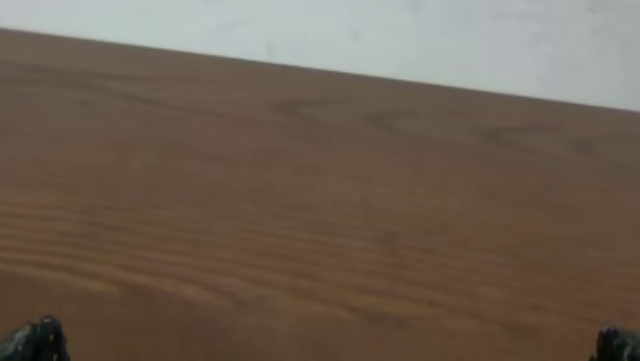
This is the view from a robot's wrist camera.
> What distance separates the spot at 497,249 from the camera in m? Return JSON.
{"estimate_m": 0.389}
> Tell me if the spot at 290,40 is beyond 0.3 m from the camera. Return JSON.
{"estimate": true}
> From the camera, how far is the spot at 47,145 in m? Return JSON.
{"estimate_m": 0.424}
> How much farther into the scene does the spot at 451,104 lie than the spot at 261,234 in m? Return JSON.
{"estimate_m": 0.203}
